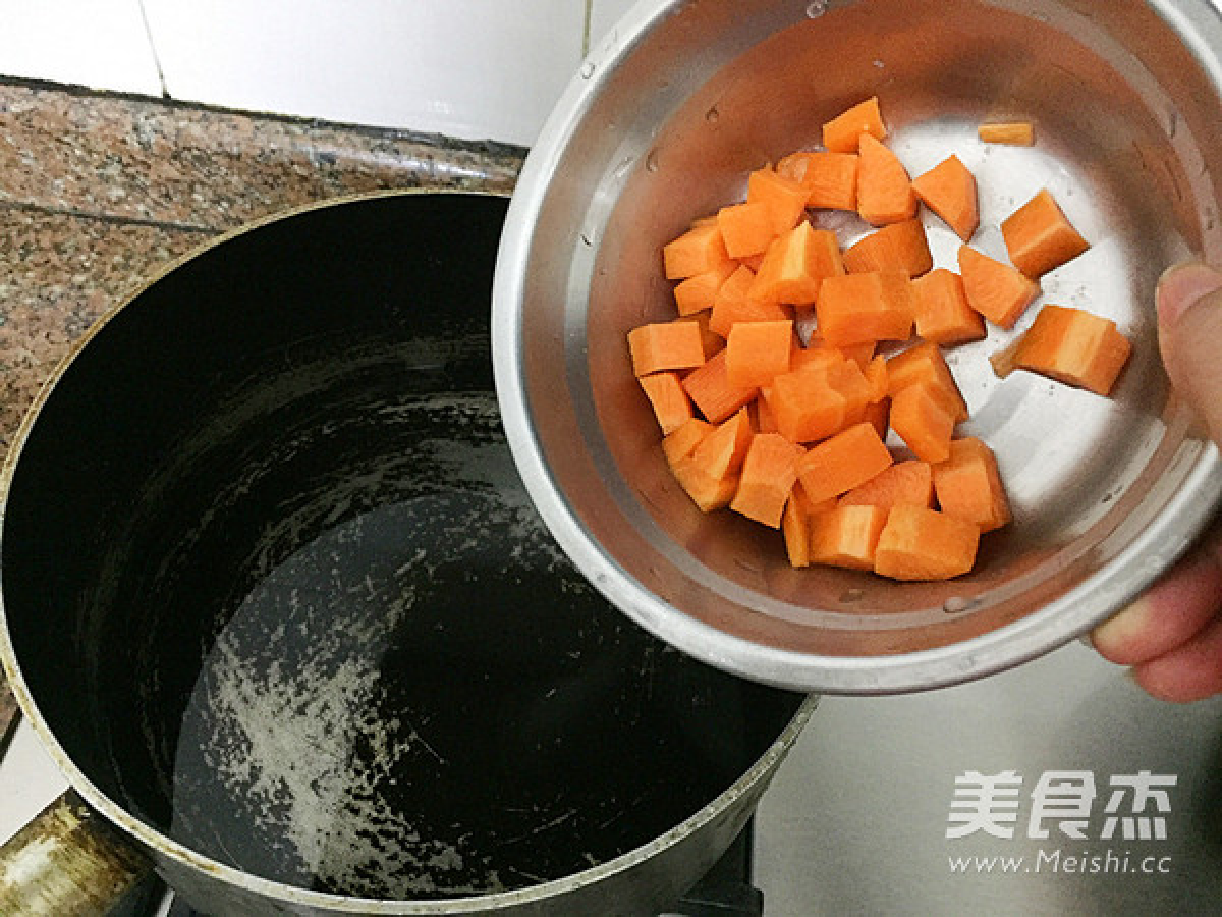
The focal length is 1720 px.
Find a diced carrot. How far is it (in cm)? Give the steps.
Location: (1070, 349)
Edge pixels: (994, 355), (1131, 351)
Size in the image = sqrt((1131 - 994)**2 + (355 - 351)**2) = 137 px
Actual size ~ 2.5 cm
Distance = focal length * actual size / size in the image = 1720 * 2.5 / 137 = 31.4 cm
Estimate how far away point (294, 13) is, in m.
0.410
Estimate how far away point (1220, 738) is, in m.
0.381
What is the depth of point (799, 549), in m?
0.330
